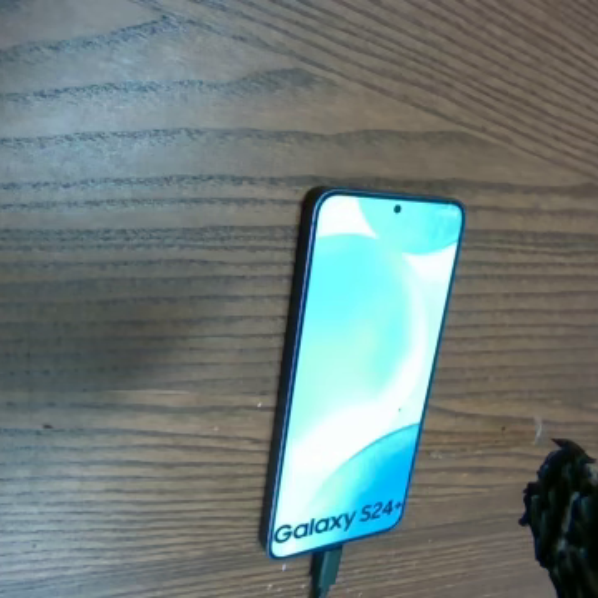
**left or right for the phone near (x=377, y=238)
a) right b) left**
a

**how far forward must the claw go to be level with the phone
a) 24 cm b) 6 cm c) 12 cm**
c

